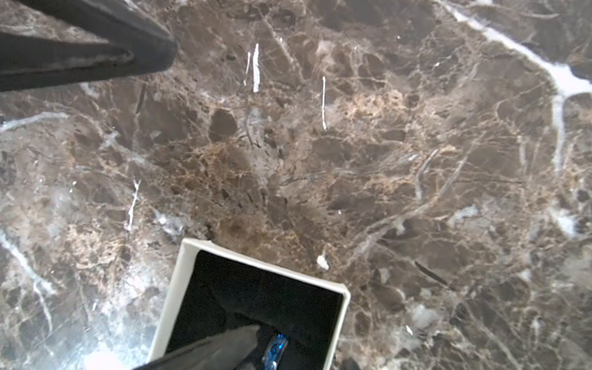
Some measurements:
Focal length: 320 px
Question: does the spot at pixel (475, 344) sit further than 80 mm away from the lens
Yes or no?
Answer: Yes.

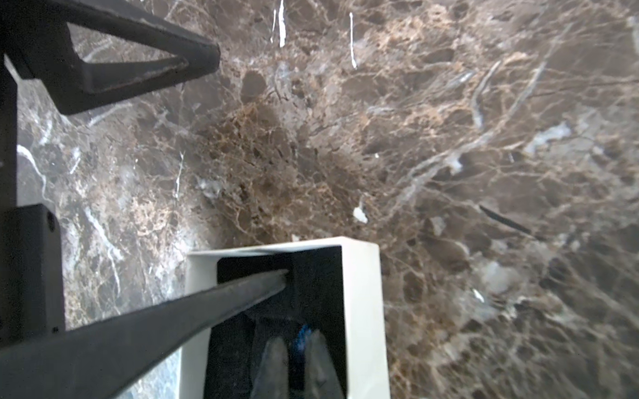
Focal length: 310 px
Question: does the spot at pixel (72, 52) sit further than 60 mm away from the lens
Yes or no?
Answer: Yes.

